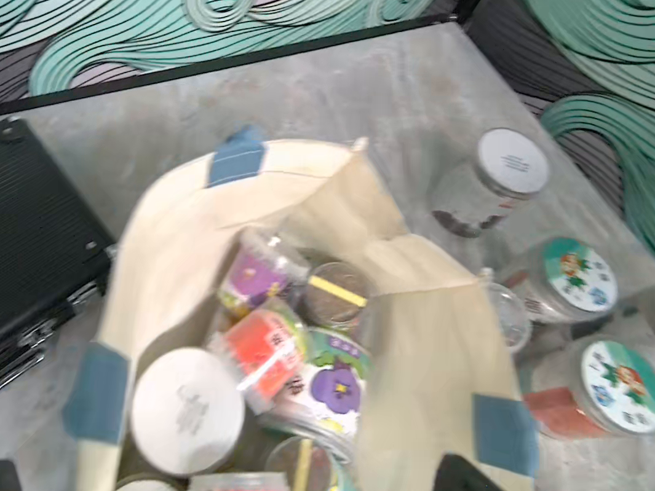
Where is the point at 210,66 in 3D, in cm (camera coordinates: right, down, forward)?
(-17.6, -25.0, 58.8)

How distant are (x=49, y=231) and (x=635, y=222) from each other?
0.812 m

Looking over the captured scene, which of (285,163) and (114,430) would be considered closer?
(114,430)

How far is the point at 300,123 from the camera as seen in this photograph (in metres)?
0.585

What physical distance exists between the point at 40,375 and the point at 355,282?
12.06 inches

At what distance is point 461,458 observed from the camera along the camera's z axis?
0.327 ft

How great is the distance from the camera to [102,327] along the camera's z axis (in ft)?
0.588

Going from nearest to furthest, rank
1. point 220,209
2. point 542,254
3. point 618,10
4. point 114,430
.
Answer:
point 114,430 < point 220,209 < point 542,254 < point 618,10

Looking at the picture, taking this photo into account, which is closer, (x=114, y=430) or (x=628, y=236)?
(x=114, y=430)

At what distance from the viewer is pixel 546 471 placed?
1.590 ft

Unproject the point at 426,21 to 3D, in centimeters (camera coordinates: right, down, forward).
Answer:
(16.7, -37.8, 80.0)

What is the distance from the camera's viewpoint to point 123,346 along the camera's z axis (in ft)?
0.642

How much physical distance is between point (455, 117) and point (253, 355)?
20.11 inches

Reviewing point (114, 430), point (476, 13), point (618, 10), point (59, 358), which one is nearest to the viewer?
point (114, 430)

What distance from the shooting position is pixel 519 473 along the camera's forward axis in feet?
0.917

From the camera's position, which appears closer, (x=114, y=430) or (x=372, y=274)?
(x=114, y=430)

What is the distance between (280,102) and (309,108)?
42 millimetres

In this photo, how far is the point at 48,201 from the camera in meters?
0.353

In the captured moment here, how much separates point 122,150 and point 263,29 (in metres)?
0.296

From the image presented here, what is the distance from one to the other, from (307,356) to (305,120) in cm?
34.2

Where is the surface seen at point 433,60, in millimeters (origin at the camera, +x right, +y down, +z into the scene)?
(163, -284, 730)

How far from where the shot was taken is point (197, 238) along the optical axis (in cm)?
32.3

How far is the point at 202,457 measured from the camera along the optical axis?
288 millimetres
